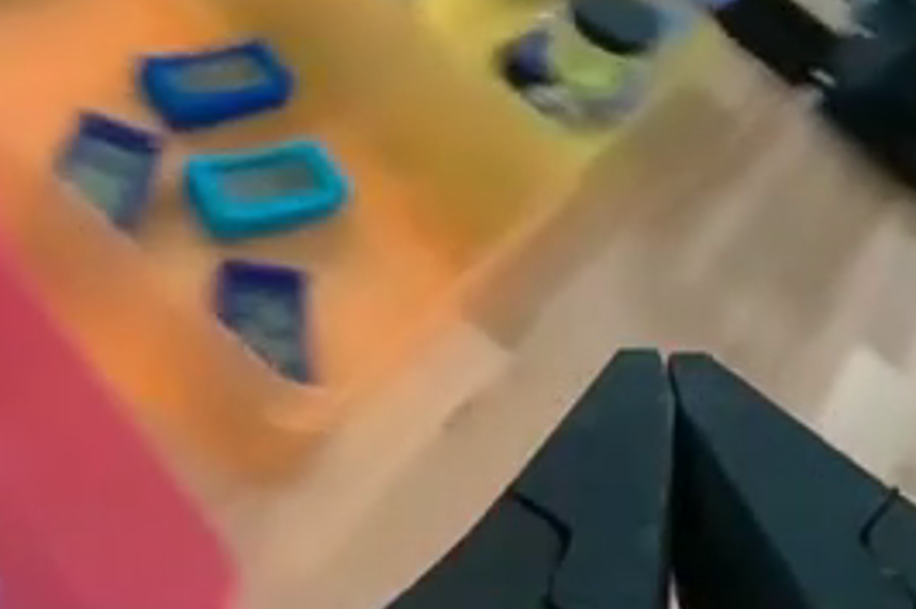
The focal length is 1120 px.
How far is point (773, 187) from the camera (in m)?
0.662
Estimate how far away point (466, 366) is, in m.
0.459
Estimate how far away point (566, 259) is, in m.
0.532
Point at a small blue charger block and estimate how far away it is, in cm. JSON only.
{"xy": [259, 194], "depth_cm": 45.0}
